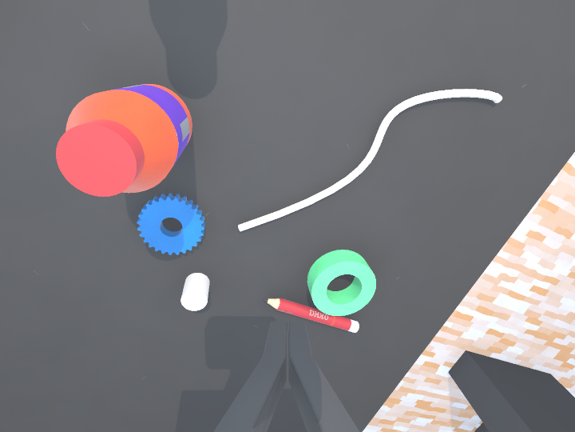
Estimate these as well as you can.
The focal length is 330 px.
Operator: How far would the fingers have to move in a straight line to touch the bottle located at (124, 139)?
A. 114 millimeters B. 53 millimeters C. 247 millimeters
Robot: A
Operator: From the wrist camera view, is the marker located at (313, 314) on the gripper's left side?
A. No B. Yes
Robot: A
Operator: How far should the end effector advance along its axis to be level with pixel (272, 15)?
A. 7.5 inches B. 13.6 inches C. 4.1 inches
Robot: C
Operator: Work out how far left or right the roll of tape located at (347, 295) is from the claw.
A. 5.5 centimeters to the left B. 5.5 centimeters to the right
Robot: B
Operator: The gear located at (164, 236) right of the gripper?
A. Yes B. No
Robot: B
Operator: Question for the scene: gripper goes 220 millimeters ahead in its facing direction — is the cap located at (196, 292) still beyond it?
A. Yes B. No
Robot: B
